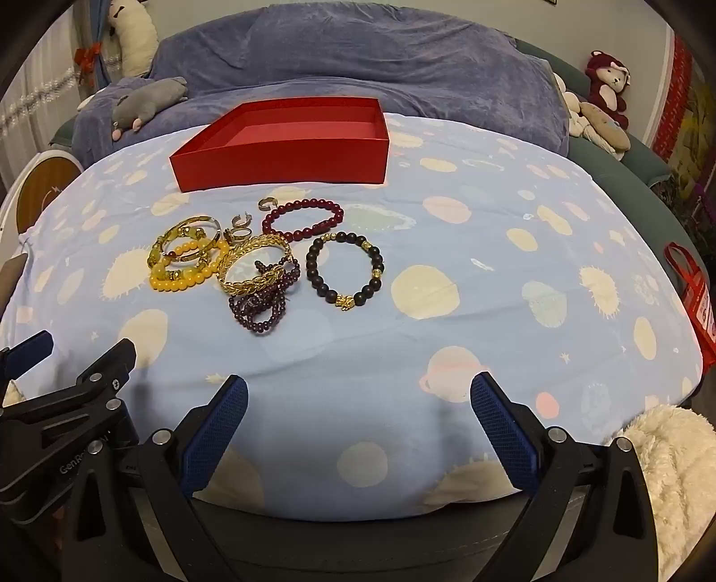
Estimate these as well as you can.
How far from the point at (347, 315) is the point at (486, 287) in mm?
104
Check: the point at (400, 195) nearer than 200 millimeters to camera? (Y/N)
N
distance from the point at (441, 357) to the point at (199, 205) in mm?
265
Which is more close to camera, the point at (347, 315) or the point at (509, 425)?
point at (509, 425)
